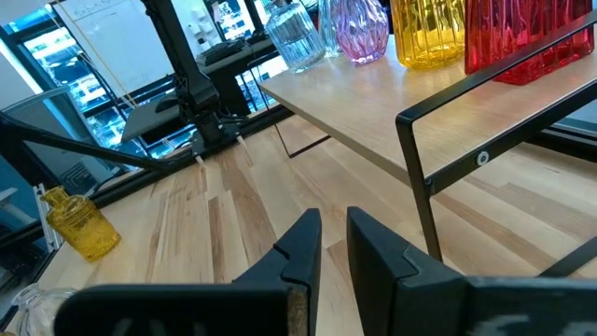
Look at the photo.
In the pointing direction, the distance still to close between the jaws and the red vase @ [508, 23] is 112 millimetres.
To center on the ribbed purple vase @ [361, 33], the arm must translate right.
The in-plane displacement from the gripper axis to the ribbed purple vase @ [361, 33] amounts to 54 millimetres right and 80 millimetres up.
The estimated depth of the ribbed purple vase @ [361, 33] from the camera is 344 millimetres.
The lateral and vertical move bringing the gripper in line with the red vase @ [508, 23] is 117 millimetres right and 75 millimetres up.
